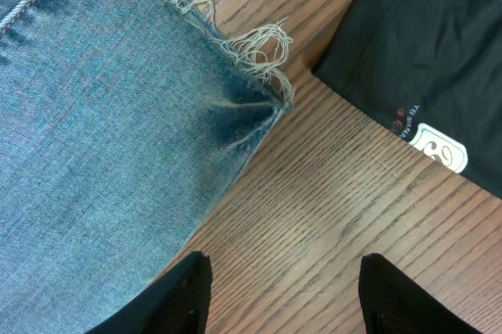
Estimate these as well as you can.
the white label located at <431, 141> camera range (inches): 7.0
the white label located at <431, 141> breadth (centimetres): 1.4
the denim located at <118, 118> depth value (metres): 0.159
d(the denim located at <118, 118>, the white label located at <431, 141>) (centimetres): 16.0
